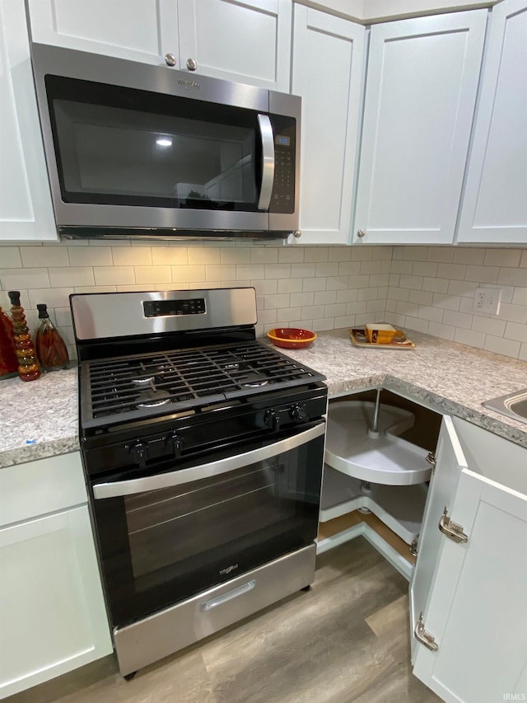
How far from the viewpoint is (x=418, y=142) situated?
132 centimetres

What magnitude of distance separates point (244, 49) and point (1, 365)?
4.23ft

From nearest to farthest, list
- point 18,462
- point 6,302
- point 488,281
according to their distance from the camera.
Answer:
point 18,462 < point 6,302 < point 488,281

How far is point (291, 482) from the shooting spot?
1235 millimetres

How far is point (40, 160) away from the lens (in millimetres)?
962

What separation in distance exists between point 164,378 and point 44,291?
1.90 feet

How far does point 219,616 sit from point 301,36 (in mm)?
1976

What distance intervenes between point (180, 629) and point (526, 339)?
1.67 meters

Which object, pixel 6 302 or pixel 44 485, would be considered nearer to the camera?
pixel 44 485

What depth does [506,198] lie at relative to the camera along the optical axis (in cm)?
119

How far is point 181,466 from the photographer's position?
0.97m

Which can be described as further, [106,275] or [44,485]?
[106,275]

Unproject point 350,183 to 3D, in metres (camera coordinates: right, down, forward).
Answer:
(0.34, -0.67, 1.41)

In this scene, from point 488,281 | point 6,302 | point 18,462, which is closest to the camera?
point 18,462

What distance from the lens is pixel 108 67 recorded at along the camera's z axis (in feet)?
3.00

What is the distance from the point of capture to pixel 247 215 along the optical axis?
46.1 inches

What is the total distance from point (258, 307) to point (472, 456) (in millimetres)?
1053

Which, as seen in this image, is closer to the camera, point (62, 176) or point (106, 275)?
point (62, 176)

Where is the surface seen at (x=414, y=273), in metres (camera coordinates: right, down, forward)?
(0.80, -0.42, 1.89)

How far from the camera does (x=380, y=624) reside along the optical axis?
1355 mm

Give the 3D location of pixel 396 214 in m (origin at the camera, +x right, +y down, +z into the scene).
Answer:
(0.53, -0.54, 1.42)

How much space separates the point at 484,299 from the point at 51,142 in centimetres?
169

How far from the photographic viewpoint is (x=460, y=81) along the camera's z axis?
48.0 inches
